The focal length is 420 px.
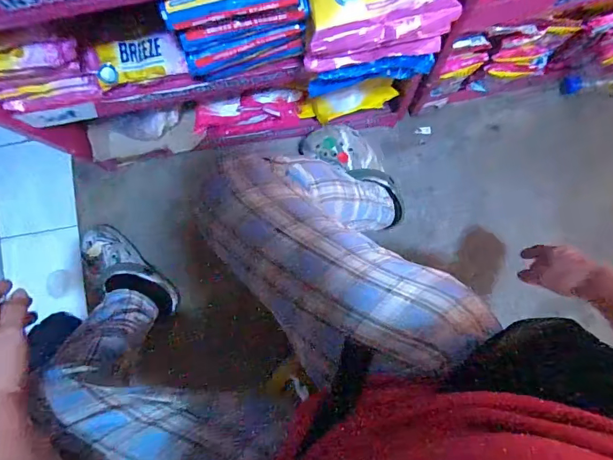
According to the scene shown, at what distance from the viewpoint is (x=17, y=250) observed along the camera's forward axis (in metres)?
0.856

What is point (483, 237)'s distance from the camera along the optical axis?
80.2 cm

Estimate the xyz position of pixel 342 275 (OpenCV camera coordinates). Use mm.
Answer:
(34, 43, 393)

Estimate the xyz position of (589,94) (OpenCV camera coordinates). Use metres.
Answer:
(0.529, -0.252, 0.784)

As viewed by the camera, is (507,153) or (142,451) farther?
(507,153)

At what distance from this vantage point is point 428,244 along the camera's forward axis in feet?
2.607

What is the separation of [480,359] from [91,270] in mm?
711

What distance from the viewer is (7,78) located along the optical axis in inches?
20.82

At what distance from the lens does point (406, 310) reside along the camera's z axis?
1.264 feet

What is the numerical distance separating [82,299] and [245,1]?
700mm

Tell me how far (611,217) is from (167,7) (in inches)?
32.39

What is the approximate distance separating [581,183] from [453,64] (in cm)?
35.3

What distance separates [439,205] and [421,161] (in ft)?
0.296

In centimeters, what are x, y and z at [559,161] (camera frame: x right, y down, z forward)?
(48.2, -13.0, 79.9)

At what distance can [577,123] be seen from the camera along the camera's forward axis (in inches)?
31.14

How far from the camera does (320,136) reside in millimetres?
765

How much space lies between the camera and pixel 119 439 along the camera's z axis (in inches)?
15.83

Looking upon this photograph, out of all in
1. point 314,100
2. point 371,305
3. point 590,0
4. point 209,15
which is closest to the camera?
point 371,305

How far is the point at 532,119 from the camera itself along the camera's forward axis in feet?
2.599

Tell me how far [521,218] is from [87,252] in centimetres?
83.0

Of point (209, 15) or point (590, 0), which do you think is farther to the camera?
point (590, 0)

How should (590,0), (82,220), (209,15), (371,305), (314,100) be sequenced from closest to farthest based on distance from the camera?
(371,305), (209,15), (590,0), (314,100), (82,220)
